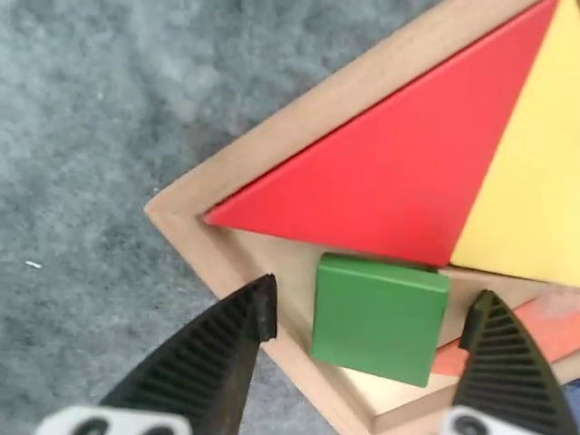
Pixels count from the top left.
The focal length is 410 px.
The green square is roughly 35 mm across.
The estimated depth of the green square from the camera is 116 mm.
